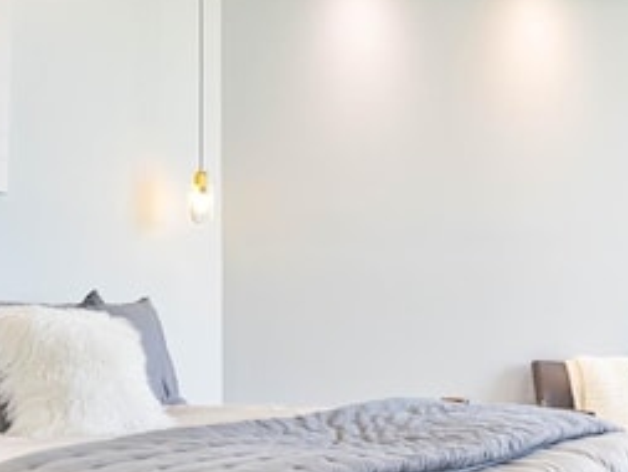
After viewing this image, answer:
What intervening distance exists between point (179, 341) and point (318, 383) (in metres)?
0.74

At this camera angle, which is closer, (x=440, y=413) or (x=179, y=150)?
(x=440, y=413)

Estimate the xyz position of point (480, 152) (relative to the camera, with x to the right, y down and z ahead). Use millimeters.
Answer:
(826, -406, 4801)

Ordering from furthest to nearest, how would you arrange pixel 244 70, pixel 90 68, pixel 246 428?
pixel 244 70, pixel 90 68, pixel 246 428

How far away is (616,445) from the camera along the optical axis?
233 cm

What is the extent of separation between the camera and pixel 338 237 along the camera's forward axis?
4.58m

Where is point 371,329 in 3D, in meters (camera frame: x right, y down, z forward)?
(0.27, 0.45, 4.57)

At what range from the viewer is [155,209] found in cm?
407

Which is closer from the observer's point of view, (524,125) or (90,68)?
(90,68)

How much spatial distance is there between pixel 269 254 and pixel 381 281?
22.1 inches

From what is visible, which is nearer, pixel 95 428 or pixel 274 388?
pixel 95 428

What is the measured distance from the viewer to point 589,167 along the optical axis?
16.2 feet

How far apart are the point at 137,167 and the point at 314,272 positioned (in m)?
1.00

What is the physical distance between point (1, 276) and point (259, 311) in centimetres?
138

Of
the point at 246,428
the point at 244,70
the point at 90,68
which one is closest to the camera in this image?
the point at 246,428

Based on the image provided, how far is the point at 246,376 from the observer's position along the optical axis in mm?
4423

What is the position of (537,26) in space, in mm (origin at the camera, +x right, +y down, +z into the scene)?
(1128, -1049, 4928)

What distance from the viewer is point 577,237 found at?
192 inches

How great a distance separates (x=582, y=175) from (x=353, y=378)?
1.59 meters

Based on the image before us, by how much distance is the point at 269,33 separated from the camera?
4.60 meters

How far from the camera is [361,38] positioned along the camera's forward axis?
471 centimetres

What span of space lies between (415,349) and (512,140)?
45.7 inches

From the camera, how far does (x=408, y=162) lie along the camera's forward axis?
4711 mm
